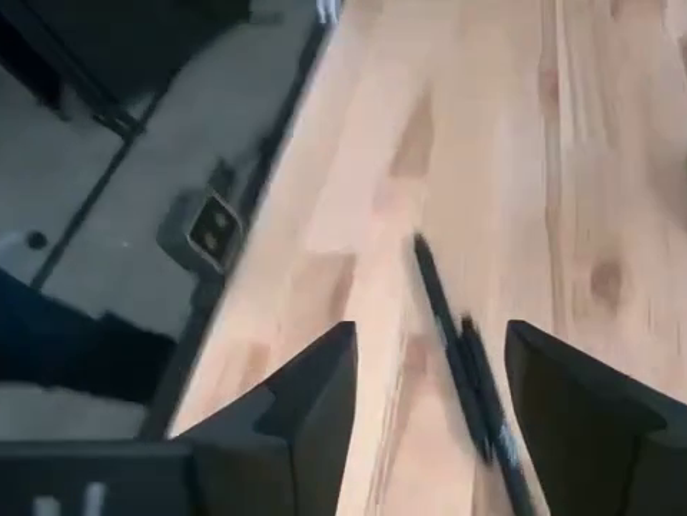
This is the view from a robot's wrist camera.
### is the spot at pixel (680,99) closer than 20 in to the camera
Yes

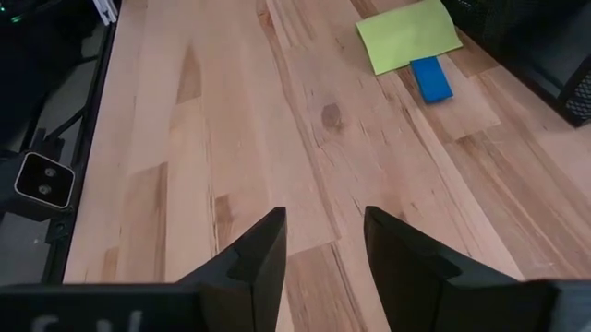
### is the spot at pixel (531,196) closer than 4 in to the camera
No

